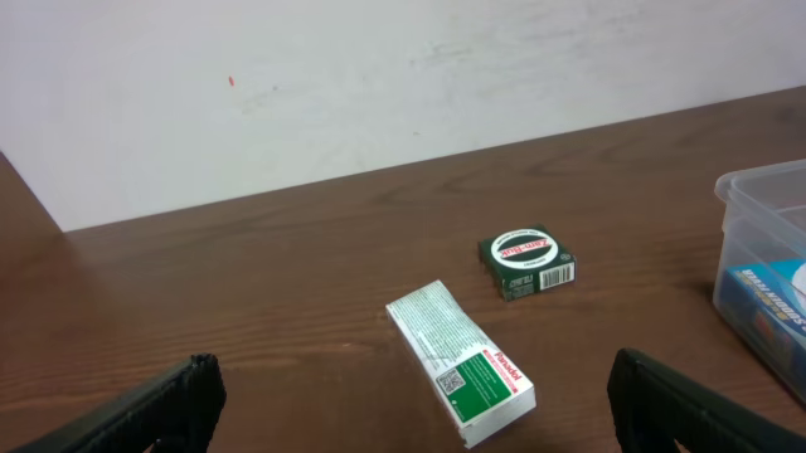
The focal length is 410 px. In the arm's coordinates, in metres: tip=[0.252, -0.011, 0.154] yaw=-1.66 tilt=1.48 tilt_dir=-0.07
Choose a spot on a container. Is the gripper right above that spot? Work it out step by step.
Container: pixel (760, 291)
Spot straight below the gripper: below the picture
Error right in the picture: about 0.200 m
Error up in the picture: about 0.128 m
Picture right, in the arm's axes = (cos(yaw), sin(yaw)) = (cos(-1.66), sin(-1.66)) = (-0.089, -0.996)
Picture up, in the arm's axes = (-sin(yaw), cos(yaw)) = (0.996, -0.089)
Move = error right * picture right + error up * picture up = 0.200 * (-0.089, -0.996) + 0.128 * (0.996, -0.089) = (0.110, -0.211) m
Goal = tip + move = (0.252, -0.011) + (0.110, -0.211) = (0.362, -0.222) m
Length of the move = sqrt(0.110^2 + (-0.211)^2) = 0.238 m
Lined up (within 0.02 m)? 0.238 >= 0.02, so no
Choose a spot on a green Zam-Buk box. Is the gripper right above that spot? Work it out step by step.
Green Zam-Buk box: pixel (530, 263)
Spot straight below the gripper: below the picture
Error right in the picture: about 0.080 m
Error up in the picture: about 0.207 m
Picture right, in the arm's axes = (cos(yaw), sin(yaw)) = (cos(-1.66), sin(-1.66)) = (-0.089, -0.996)
Picture up, in the arm's axes = (-sin(yaw), cos(yaw)) = (0.996, -0.089)
Move = error right * picture right + error up * picture up = 0.080 * (-0.089, -0.996) + 0.207 * (0.996, -0.089) = (0.199, -0.098) m
Goal = tip + move = (0.252, -0.011) + (0.199, -0.098) = (0.451, -0.109) m
Length of the move = sqrt(0.199^2 + (-0.098)^2) = 0.222 m
Lined up (within 0.02 m)? 0.222 >= 0.02, so no
